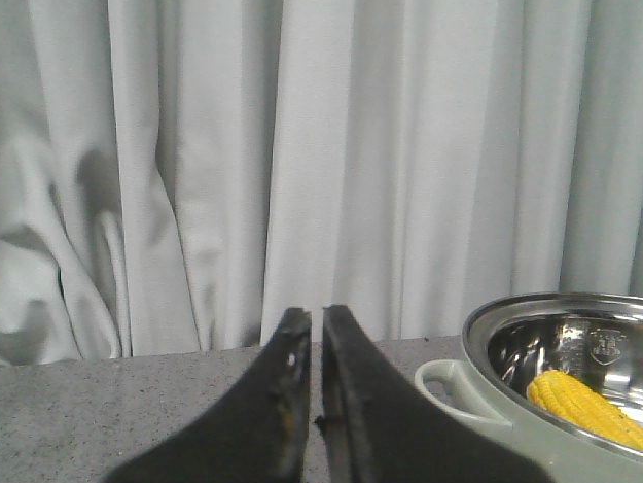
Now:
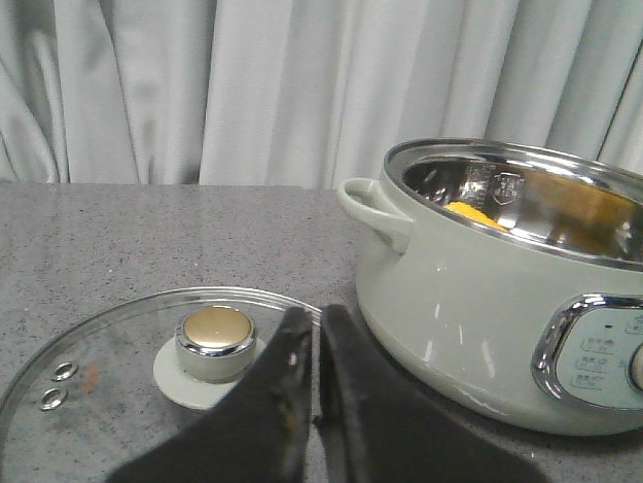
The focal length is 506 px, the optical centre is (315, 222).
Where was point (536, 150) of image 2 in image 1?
[638, 301]
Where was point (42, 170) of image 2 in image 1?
[106, 346]
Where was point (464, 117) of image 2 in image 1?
[536, 251]
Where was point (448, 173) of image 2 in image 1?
[537, 329]
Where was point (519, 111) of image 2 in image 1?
[595, 238]
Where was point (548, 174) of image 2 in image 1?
out of view
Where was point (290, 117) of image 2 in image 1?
[350, 268]
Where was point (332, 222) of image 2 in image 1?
hidden
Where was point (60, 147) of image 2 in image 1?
[124, 321]
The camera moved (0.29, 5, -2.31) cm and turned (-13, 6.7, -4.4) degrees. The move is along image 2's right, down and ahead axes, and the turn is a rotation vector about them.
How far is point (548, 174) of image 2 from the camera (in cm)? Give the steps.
Same point in image 1: out of view, so can't triangulate
Depth ≈ 47.5 cm
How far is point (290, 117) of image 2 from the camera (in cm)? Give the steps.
Same point in image 1: (350, 268)
Lens distortion: small
Without the rotation = (350, 268) rotated by (13, -6.7, 4.4) degrees = (291, 153)
Parallax in y = 153 - 117 = 36 px
Pixels from centre = 153 - 222 = -69 px
Depth = (focal length × move down - pixels from centre × move ahead) / parallax = (506 × 5 - (-69) × (-2.31)) / 36 = (2530 - 159.39) / 36 = 2370.61 / 36 = 65.9 cm
